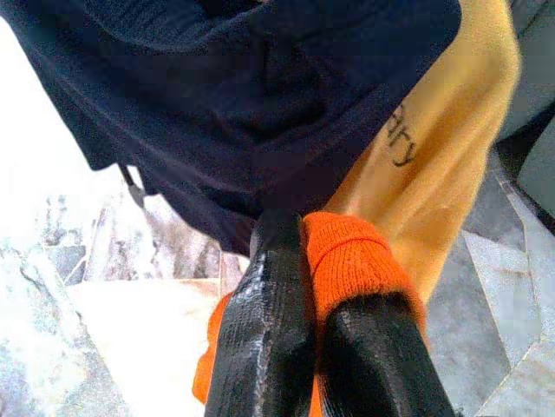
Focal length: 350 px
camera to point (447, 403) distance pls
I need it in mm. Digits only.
54
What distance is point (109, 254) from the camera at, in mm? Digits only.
820
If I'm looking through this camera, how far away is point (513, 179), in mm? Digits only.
984
